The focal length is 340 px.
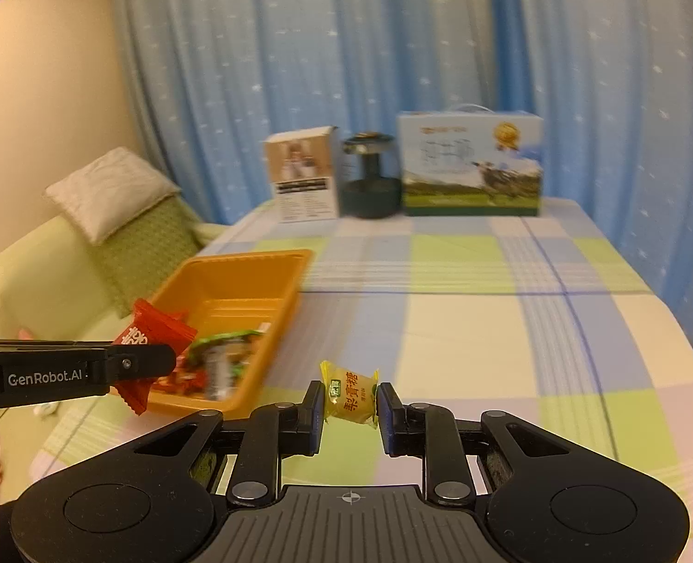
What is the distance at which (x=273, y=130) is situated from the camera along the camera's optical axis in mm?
1082

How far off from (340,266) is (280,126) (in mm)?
747

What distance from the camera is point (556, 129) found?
25.75 inches

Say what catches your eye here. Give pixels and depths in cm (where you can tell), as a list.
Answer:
- yellow wrapped candy [350, 395]: 14.0 cm
- red packet [152, 335]
- orange bin [241, 284]: 49.8 cm

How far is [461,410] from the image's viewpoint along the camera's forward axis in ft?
0.966

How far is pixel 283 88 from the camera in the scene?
0.977 m

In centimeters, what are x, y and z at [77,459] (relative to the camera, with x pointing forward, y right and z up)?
(27.4, -31.9, -20.1)

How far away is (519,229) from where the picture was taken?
580mm

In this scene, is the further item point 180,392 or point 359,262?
point 359,262

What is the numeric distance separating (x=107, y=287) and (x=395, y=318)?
1.265 meters

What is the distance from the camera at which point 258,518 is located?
0.153 ft

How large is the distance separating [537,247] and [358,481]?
0.463 m

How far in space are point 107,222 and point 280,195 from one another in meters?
0.766

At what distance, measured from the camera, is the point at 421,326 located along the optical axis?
1.327ft

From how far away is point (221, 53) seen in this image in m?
1.033

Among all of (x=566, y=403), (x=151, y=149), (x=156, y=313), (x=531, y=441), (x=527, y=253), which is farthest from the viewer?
(x=151, y=149)

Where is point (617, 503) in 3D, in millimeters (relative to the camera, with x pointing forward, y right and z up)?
(39, 51, -40)

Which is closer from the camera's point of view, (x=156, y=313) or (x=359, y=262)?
(x=156, y=313)
